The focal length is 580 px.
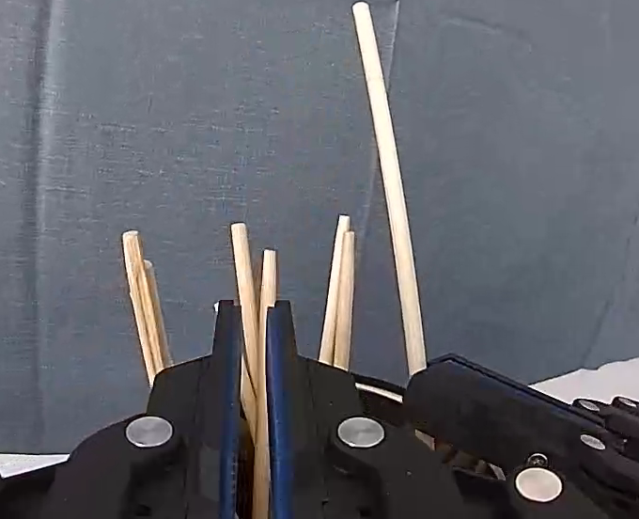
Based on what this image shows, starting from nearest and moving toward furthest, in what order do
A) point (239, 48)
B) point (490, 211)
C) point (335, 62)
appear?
point (239, 48), point (335, 62), point (490, 211)

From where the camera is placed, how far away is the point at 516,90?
404 mm

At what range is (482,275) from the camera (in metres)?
0.446

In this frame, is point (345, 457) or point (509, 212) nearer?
point (345, 457)

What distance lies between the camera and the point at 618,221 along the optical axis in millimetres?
529

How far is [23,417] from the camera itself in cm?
31.2

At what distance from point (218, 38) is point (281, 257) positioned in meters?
0.135

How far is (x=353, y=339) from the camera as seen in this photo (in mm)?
403

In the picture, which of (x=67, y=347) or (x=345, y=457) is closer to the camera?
(x=345, y=457)

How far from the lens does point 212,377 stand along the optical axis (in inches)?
3.78

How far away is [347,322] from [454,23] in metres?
0.257

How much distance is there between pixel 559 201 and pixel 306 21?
0.919 ft

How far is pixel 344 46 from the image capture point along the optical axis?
0.326m

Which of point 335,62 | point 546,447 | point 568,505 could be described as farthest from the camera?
point 335,62

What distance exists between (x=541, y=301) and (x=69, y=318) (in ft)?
1.293

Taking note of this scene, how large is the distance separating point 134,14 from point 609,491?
28.2 cm

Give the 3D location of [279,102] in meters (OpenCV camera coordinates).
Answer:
(-0.022, -0.089, 0.318)

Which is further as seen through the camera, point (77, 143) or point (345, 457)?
point (77, 143)

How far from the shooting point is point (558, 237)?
48.2 centimetres

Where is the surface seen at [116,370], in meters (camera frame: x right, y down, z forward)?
(-0.120, 0.070, 0.329)

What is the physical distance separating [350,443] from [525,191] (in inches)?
15.86

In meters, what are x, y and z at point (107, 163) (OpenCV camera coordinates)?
(-0.110, -0.049, 0.284)

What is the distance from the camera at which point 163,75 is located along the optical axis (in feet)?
0.924
